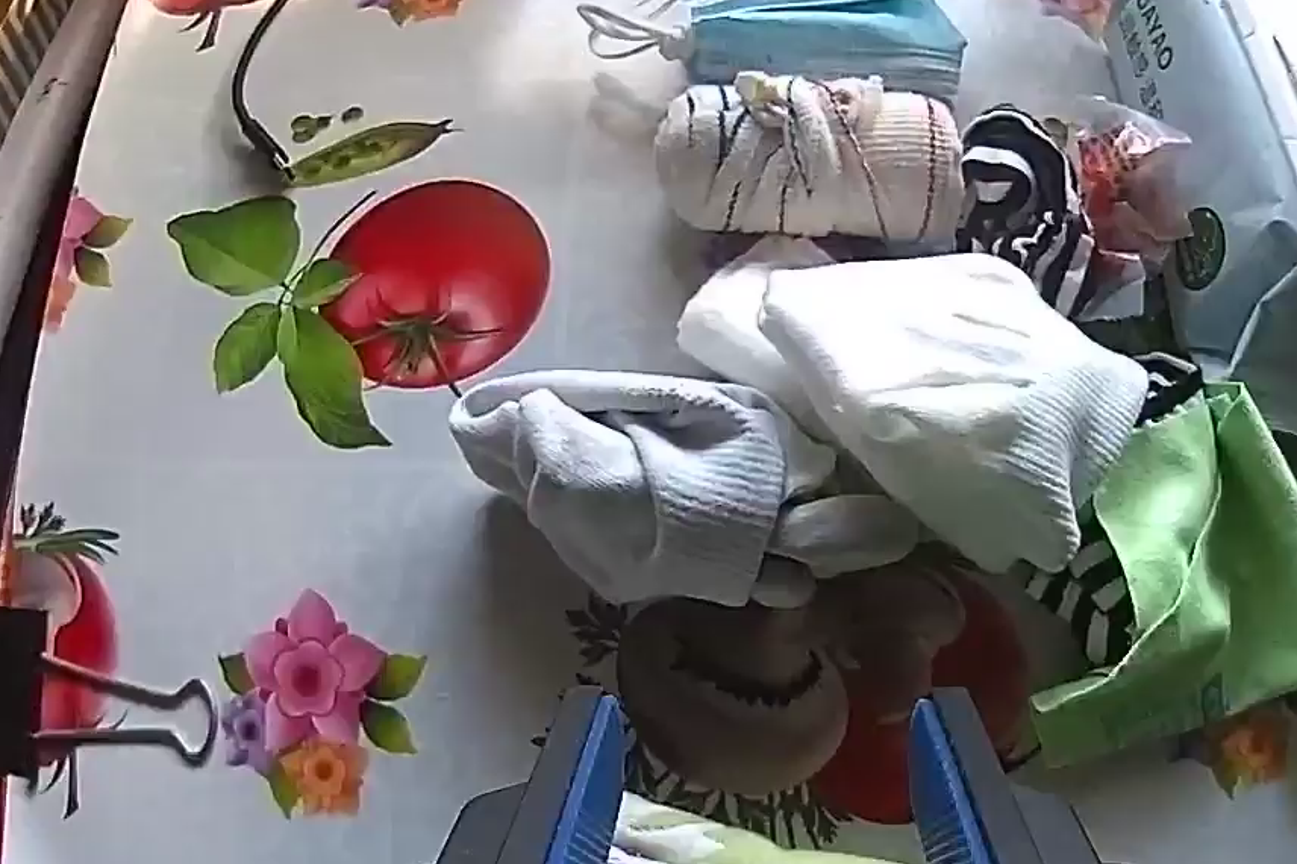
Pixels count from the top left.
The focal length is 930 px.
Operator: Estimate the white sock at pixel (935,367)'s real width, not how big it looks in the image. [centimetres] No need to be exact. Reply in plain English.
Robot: roughly 8 centimetres
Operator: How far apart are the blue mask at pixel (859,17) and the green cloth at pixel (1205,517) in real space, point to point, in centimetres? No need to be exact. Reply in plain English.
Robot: It comes to 18 centimetres.
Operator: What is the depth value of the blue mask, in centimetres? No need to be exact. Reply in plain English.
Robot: Looks like 26 centimetres.
